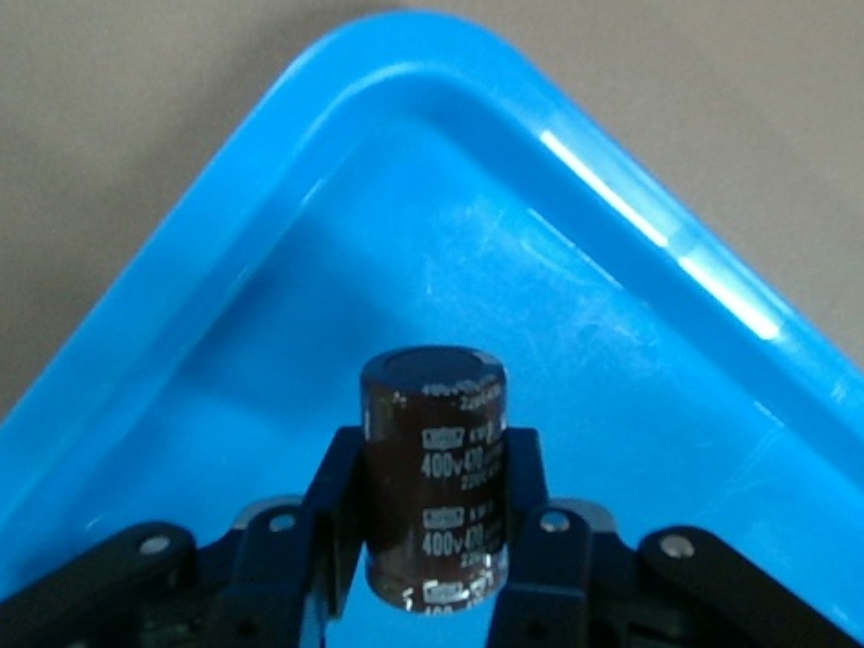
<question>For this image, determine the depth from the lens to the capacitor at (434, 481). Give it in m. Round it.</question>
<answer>It's about 0.13 m away.</answer>
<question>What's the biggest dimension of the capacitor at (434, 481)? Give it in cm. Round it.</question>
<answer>5 cm.</answer>
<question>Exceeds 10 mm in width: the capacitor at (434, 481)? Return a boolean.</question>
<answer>true</answer>
